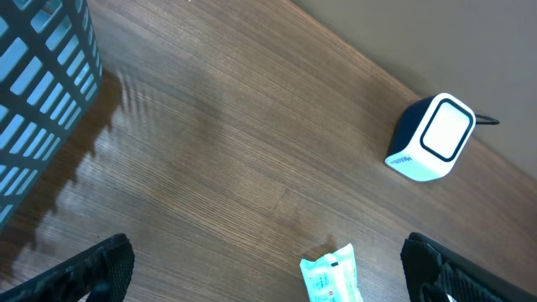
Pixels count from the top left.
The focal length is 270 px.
- How much reach is still needed along the approach axis to get level with the packet at (x=331, y=279)?
- approx. 19.5 centimeters
- Should you shift left or right to be lined up with the packet at (x=331, y=279)?
- right
- How big a vertical shift, in the gripper's frame, aims the gripper at the packet at (x=331, y=279)?
- down 25.9 centimeters
